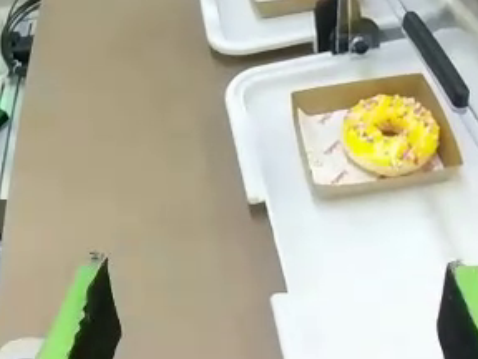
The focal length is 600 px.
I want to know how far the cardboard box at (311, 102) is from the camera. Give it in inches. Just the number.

24.5

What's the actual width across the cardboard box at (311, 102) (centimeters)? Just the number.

14.9

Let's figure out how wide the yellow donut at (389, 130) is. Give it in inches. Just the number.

3.6

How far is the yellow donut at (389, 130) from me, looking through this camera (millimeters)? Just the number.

576

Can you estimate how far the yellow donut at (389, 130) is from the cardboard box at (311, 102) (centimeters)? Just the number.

9.0

